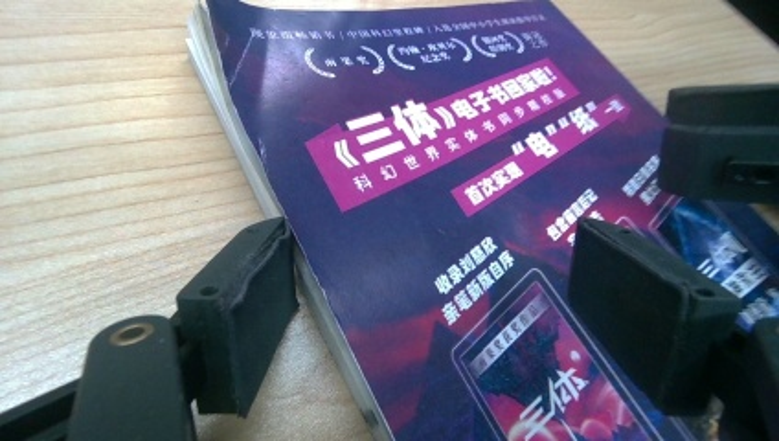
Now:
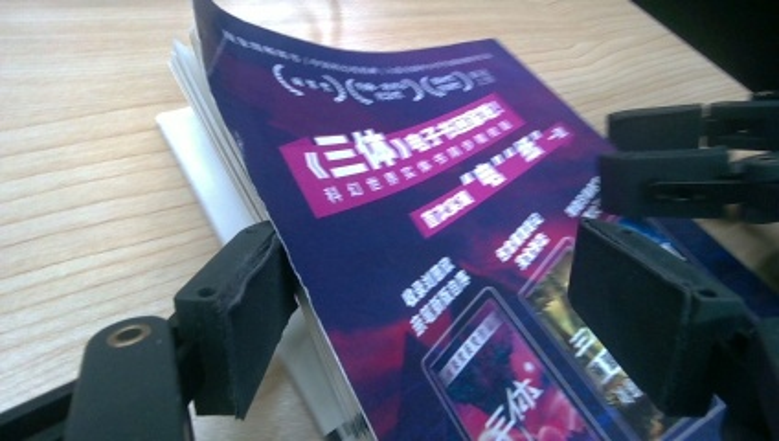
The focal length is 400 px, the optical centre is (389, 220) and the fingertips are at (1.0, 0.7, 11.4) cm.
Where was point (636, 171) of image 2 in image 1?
[711, 148]
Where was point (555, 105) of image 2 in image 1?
[612, 76]
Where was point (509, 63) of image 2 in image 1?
[564, 27]
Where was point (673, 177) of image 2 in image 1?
[752, 156]
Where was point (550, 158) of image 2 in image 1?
[605, 132]
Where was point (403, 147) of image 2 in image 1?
[448, 116]
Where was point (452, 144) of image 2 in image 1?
[502, 110]
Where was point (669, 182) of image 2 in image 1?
[748, 162]
